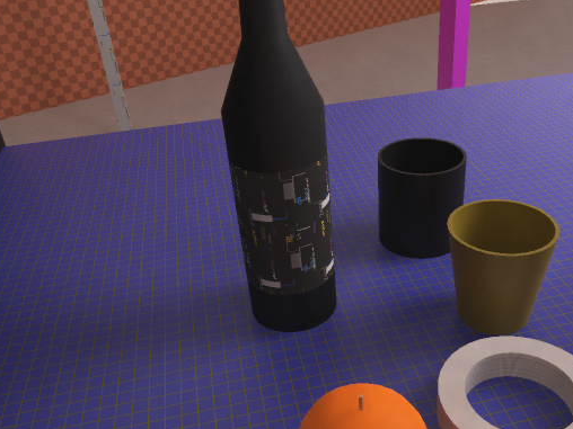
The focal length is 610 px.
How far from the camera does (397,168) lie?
62.6 cm

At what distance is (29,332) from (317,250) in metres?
0.267

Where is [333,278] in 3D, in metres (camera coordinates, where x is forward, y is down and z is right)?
(0.521, 0.055, 0.040)

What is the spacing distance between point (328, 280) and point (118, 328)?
189mm

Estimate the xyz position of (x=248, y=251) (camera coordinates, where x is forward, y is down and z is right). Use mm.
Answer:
(494, 30, -30)

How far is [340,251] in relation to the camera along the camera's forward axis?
2.018 ft

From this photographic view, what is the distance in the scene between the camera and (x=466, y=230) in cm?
50.7

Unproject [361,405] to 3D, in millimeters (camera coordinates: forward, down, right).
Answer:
(338, 107, 42)

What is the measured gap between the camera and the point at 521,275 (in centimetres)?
44.4

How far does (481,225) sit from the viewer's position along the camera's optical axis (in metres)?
0.511

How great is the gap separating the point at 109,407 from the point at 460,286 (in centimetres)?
28.5

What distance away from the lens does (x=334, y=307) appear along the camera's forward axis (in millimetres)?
534

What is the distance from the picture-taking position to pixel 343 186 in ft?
2.414

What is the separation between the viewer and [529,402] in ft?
1.390

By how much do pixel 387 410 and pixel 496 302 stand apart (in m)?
0.169

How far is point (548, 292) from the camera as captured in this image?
1.729 ft
